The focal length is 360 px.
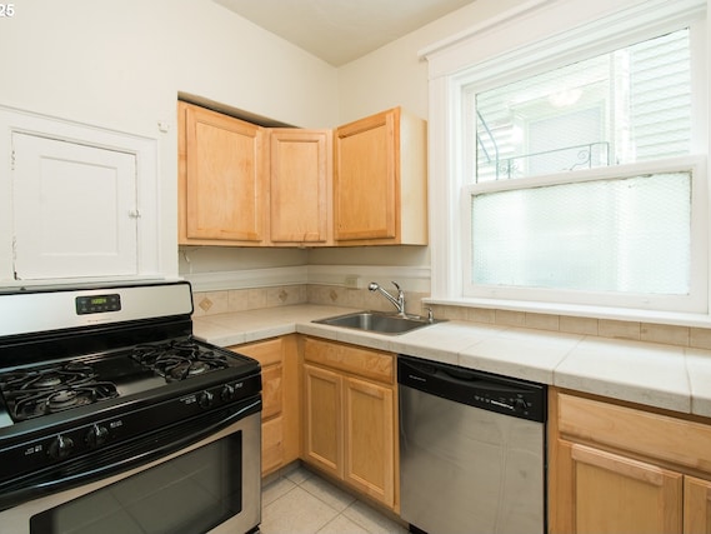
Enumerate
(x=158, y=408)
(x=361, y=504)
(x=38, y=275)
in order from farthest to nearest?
1. (x=361, y=504)
2. (x=38, y=275)
3. (x=158, y=408)

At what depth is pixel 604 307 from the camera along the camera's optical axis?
166 cm

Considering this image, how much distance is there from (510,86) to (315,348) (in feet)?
5.82

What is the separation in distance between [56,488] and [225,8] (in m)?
2.31

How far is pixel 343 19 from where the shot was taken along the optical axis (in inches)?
84.7

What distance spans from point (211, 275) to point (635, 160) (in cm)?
228

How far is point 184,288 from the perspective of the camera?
1.76m

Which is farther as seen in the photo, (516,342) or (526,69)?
(526,69)

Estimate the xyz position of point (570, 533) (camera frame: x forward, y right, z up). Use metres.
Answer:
(1.17, 0.69, -0.86)

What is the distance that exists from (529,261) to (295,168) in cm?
145

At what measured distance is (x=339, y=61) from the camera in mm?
2655

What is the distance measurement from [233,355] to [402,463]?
2.85 feet

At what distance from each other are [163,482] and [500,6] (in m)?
2.54

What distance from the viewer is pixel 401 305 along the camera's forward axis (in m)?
2.22

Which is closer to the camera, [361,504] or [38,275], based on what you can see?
[38,275]

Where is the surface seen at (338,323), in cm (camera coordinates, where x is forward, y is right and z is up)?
(218, -11, -34)

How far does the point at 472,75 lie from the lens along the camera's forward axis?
2018mm

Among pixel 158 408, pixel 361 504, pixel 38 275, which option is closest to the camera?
pixel 158 408

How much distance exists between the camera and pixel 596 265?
1710mm

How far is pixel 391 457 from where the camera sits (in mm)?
1622

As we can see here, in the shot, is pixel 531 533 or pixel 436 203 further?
pixel 436 203

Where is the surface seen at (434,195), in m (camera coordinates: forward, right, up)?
(2.14, 0.46, 0.42)

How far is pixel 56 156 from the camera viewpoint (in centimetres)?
150
